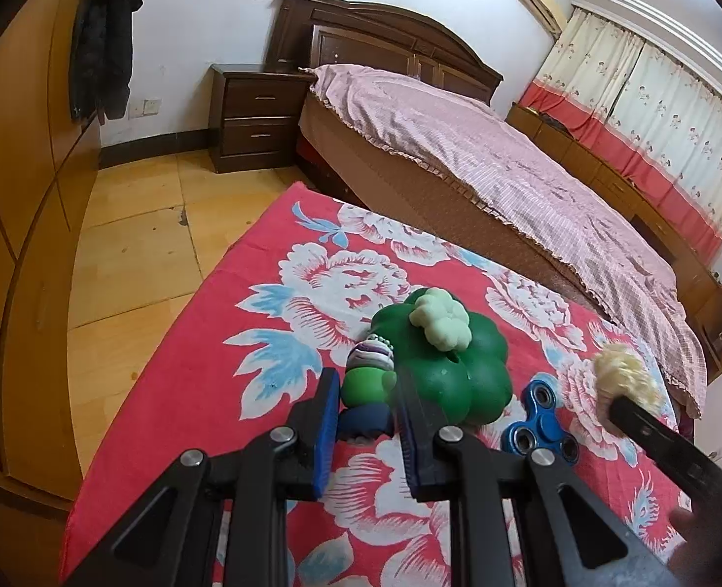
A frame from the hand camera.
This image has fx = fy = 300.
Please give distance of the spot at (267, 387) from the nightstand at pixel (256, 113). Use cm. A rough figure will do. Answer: About 140 cm.
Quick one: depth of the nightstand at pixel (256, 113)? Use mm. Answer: About 1154 mm.
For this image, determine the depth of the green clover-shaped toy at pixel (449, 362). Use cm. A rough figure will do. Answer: About 15 cm.
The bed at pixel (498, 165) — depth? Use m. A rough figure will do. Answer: About 0.83 m.
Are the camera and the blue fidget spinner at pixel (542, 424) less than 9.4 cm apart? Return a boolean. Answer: False
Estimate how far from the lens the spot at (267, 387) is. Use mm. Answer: About 145 mm.
